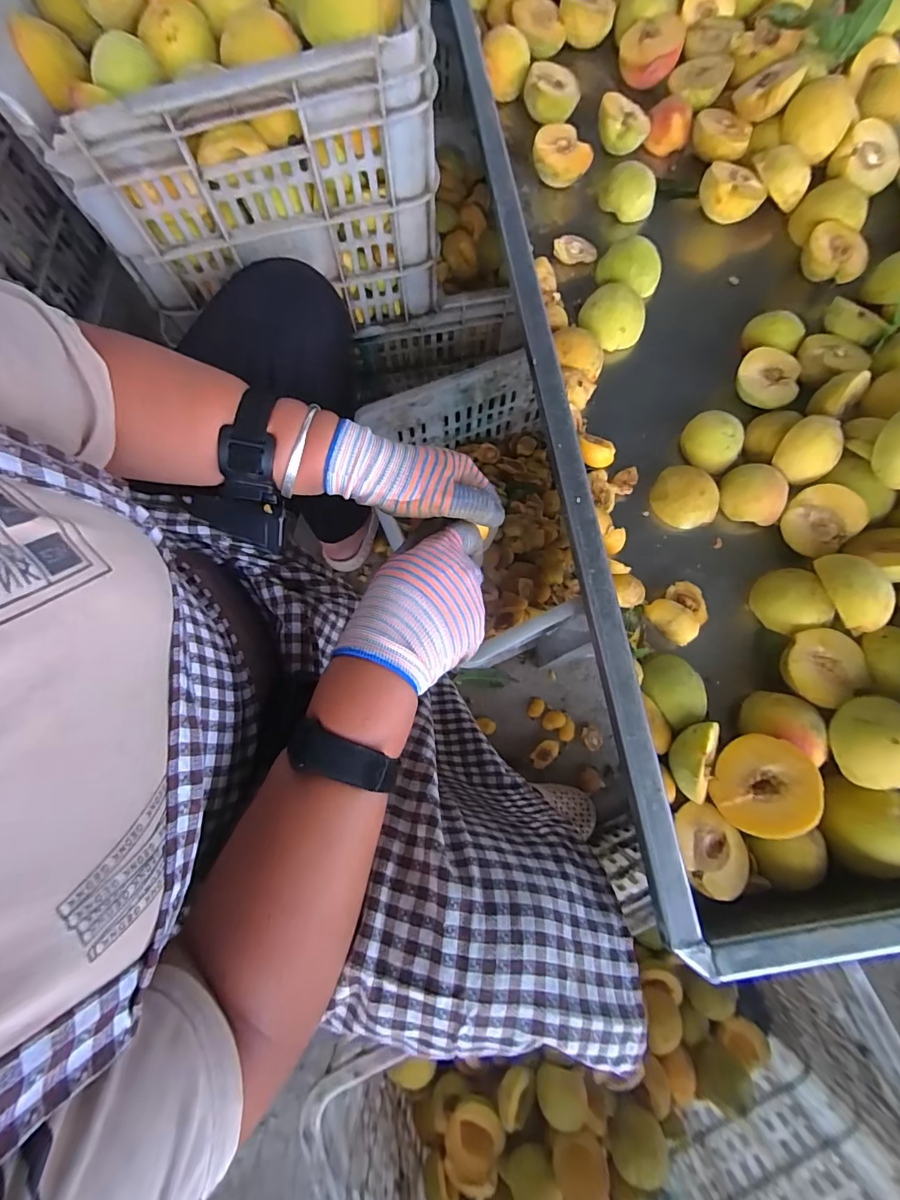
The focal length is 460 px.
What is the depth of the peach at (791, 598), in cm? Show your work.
Edge pixels: (747, 604), (832, 604)
True span ≈ 7.1 cm
Span in pixels = 832 - 747 = 85 px
Depth = focal length · true span / span in pixels = 460 · 7.1 / 85 = 38.4 cm
